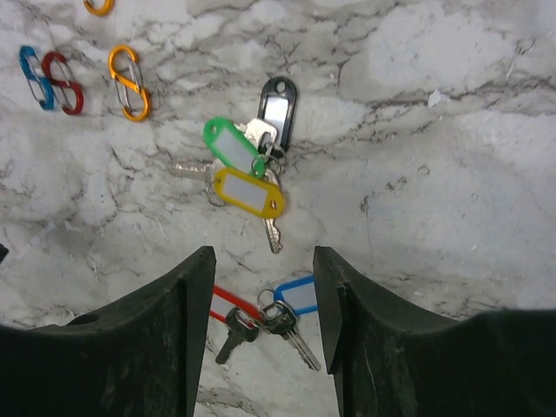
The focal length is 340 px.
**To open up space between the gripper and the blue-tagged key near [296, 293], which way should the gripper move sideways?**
left

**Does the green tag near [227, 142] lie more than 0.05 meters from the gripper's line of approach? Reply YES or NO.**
NO

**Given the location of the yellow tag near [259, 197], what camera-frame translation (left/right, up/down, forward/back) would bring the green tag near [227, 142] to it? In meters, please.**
right: 0.020 meters / down: 0.034 meters / back: 0.003 meters

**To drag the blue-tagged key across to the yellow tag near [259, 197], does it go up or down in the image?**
up

